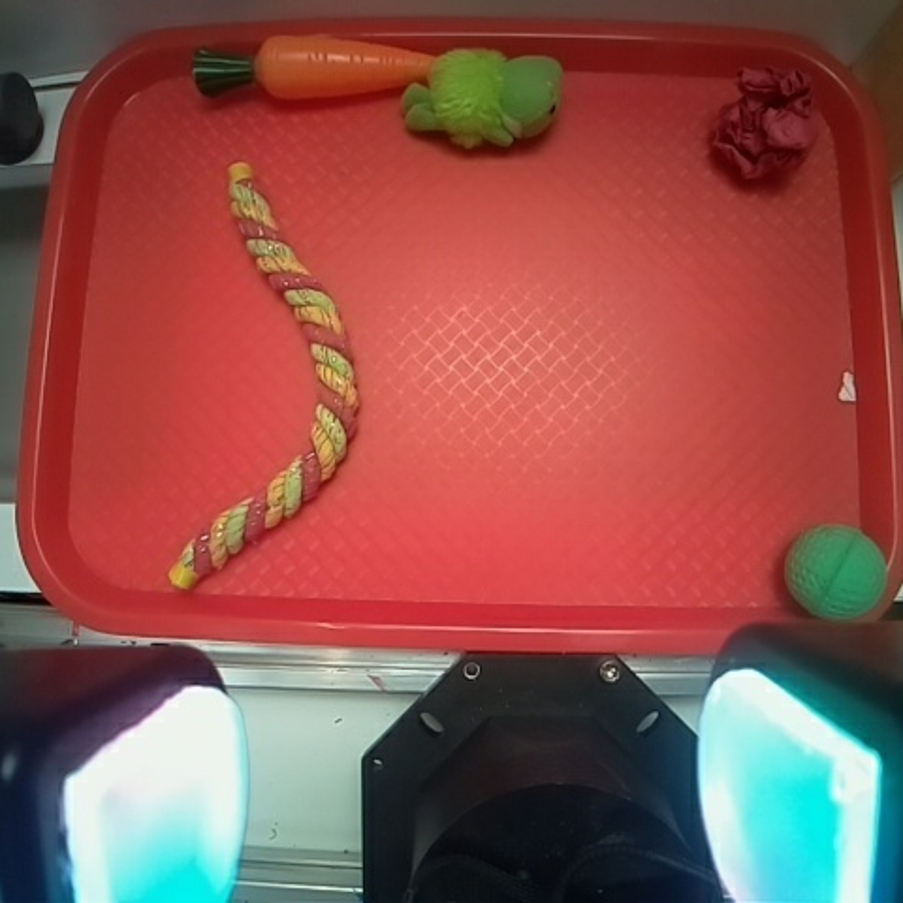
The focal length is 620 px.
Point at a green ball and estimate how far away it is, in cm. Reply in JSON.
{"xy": [838, 572], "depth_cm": 27.1}
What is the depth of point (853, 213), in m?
0.306
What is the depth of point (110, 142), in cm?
31.6
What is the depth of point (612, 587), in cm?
29.4
